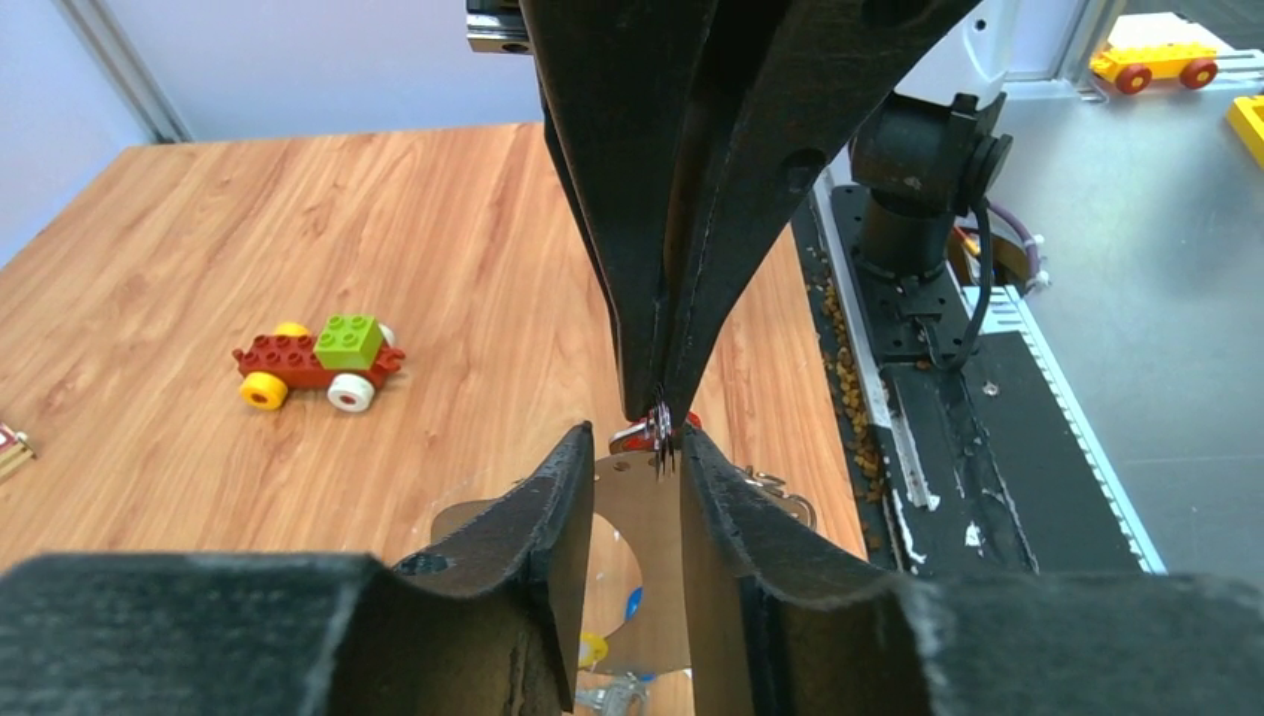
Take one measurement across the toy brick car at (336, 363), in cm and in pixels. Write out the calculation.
Actual size ≈ 11.1 cm
Opposite edges: (237, 363), (400, 363)
Apparent size = 400 - 237 = 163 px
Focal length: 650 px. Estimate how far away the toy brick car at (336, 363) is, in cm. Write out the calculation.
Depth = focal length * actual size / apparent size = 650 * 11.1 / 163 = 44.3 cm
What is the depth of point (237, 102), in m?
0.740
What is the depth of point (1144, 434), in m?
0.388
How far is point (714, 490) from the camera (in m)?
0.104
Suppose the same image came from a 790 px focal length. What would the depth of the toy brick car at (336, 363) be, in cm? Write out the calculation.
Depth = focal length * actual size / apparent size = 790 * 11.1 / 163 = 53.8 cm
